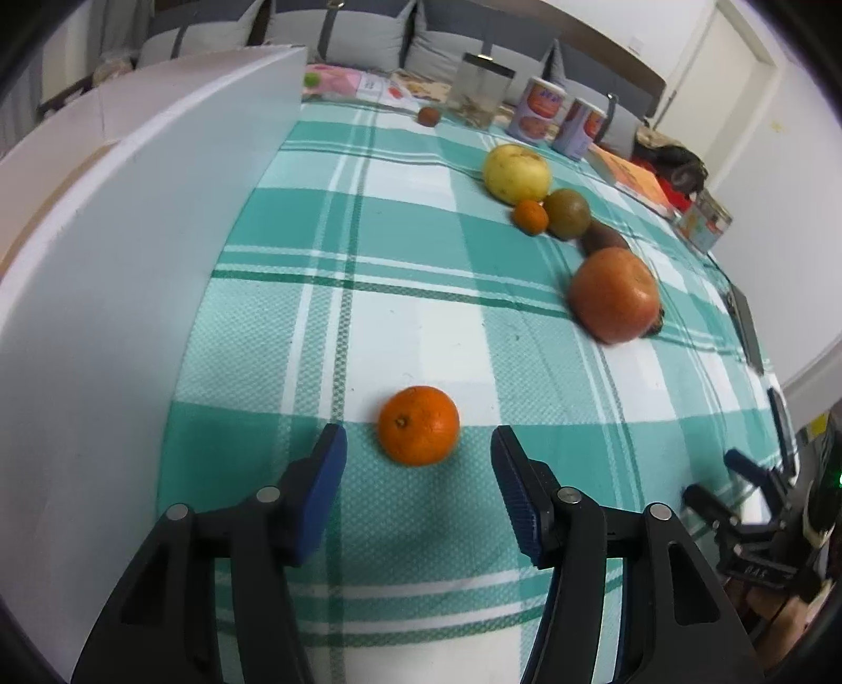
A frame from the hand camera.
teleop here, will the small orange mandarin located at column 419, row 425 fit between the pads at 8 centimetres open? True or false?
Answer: true
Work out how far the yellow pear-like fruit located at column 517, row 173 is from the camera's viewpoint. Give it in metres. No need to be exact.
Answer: 0.25 metres
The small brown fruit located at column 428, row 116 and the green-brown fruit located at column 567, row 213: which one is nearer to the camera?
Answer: the green-brown fruit
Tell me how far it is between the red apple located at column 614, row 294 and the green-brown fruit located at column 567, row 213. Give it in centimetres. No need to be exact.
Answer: 11 centimetres
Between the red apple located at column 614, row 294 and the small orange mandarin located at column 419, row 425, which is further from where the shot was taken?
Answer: the red apple
